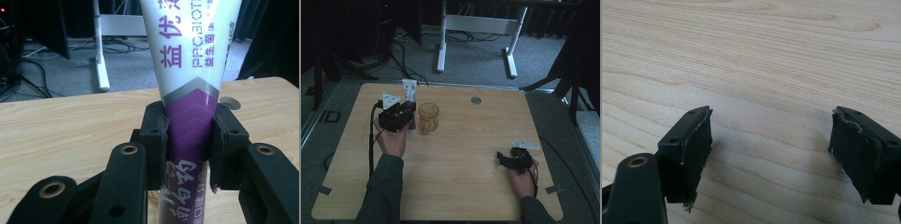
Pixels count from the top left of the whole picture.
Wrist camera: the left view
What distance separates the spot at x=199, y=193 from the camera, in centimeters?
It's about 9.6 centimeters away.
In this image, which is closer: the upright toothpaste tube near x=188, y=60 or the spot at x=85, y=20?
It's the upright toothpaste tube near x=188, y=60.
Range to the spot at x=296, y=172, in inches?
It's about 2.3 inches away.
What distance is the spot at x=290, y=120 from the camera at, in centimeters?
Estimated at 42.5 centimeters.
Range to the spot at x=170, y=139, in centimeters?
Its depth is about 9.0 centimeters.
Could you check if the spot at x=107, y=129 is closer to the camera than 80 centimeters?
Yes.
